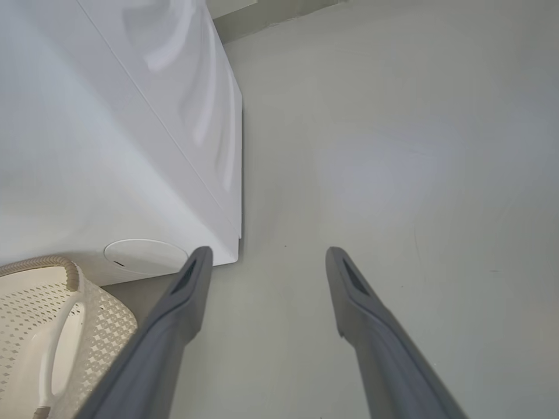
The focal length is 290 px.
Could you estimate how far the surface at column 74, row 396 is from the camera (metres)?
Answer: 0.246 metres.
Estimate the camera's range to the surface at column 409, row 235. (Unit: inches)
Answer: Its depth is about 14.5 inches.
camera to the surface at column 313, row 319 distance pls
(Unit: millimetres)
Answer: 346 millimetres, roughly.
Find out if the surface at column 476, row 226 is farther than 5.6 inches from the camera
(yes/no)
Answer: yes
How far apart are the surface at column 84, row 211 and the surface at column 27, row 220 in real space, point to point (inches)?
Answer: ~2.6 inches
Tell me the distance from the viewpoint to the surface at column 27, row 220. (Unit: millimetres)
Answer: Looks like 273 millimetres.
